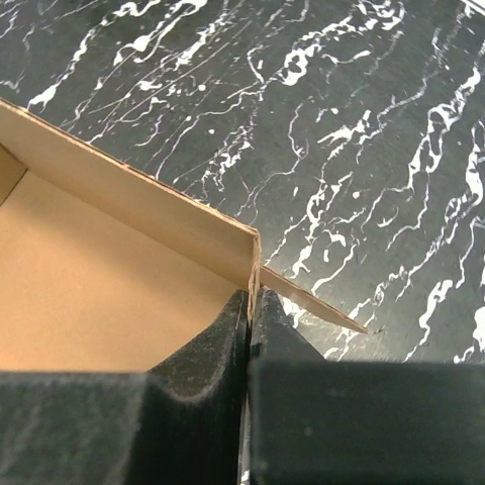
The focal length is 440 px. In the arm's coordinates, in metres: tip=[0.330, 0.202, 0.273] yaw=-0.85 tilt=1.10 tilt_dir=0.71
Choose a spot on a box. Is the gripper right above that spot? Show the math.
Box: at (65, 270)
Going straight down, the gripper lands at: (258, 330)
Gap right in the picture ≈ -0.176 m
Gap up in the picture ≈ 0.055 m
Picture right, in the arm's axes = (cos(yaw), sin(yaw)) = (cos(-0.85), sin(-0.85)) = (0.660, -0.751)
Picture up, in the arm's axes = (-sin(yaw), cos(yaw)) = (0.751, 0.660)
Move = gap right × picture right + gap up × picture up = -0.176 × (0.660, -0.751) + 0.055 × (0.751, 0.660) = (-0.075, 0.168) m
New position = tip + move = (0.330, 0.202) + (-0.075, 0.168) = (0.255, 0.370) m
Distance to move = √((-0.075)² + 0.168²) = 0.184 m
Lined up (within 0.02 m)? 0.184 ≥ 0.02, so no
